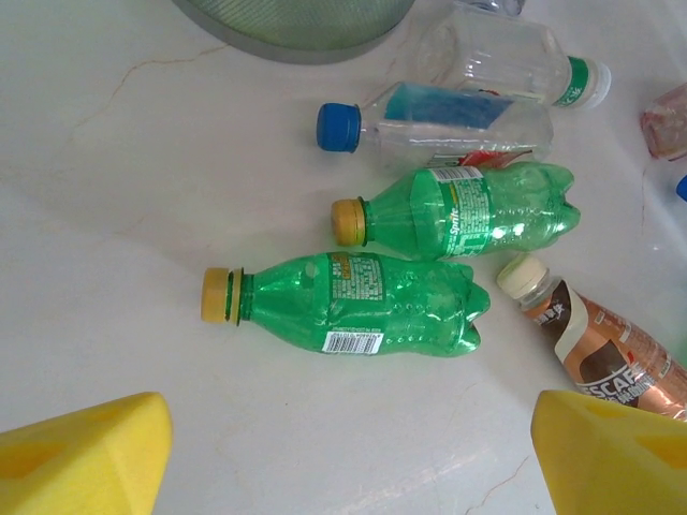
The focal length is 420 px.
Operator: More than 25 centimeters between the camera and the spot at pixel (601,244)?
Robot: Yes.
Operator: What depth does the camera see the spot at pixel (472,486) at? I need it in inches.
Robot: 10.9 inches.
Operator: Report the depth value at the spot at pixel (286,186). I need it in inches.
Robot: 11.2 inches.
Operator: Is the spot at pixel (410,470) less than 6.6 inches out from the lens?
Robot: No.
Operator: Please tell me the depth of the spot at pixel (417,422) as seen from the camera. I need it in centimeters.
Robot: 27.6 centimeters.
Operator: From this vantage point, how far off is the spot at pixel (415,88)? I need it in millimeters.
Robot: 271 millimeters.
